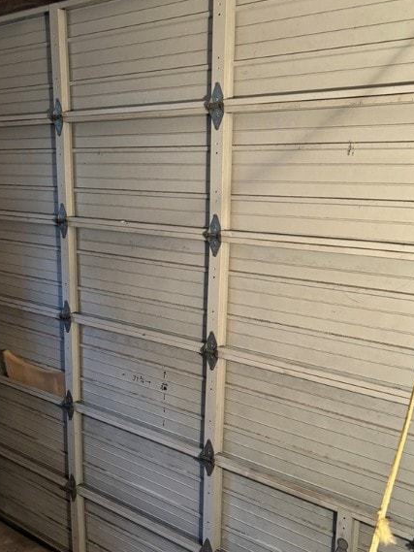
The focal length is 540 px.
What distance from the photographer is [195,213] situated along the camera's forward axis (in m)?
2.66

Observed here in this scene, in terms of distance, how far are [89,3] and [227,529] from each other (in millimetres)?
2845

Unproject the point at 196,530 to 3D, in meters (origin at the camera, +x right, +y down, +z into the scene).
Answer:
(-0.06, 1.40, 2.89)

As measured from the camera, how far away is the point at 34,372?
11.5 ft

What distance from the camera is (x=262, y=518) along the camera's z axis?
2.64 m

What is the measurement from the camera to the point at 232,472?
8.88ft

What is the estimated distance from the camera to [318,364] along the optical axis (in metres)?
2.39

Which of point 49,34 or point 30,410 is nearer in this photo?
point 49,34

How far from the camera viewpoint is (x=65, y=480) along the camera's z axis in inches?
136

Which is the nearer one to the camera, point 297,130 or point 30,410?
point 297,130

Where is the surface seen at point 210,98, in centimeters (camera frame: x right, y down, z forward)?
(2, -81, 251)

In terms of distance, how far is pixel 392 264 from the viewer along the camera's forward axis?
217 cm

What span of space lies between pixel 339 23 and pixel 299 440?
1.80 m

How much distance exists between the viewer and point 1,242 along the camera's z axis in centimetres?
356

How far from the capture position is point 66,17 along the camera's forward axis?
2.97 m

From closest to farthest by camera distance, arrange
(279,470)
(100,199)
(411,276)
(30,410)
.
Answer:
(411,276), (279,470), (100,199), (30,410)

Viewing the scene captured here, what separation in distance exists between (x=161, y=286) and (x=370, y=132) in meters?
1.29

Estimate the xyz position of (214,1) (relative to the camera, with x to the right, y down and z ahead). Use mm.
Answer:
(34, -1201, 2417)

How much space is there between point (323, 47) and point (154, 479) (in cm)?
238

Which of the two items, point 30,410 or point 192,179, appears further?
point 30,410

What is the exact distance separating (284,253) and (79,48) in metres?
1.61

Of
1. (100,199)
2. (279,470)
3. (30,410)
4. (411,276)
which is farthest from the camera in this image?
(30,410)

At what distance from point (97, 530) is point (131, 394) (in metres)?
1.04
